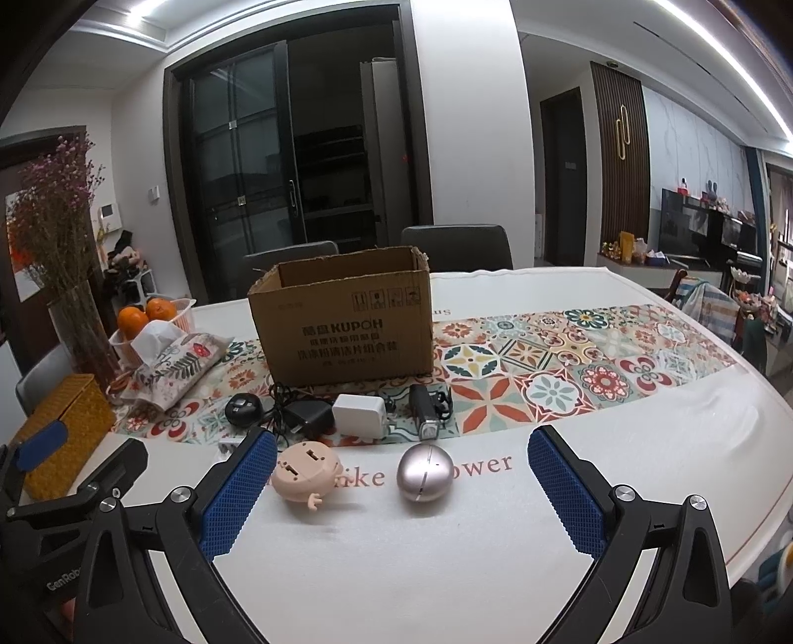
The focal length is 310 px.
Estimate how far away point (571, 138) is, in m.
2.334
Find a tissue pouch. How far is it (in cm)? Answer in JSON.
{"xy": [161, 385], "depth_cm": 36.3}
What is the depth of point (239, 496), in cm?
7.5
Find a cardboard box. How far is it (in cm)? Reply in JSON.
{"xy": [340, 318], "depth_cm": 36.8}
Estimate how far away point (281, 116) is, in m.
1.274
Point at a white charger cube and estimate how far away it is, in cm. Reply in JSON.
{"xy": [359, 416], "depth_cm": 31.3}
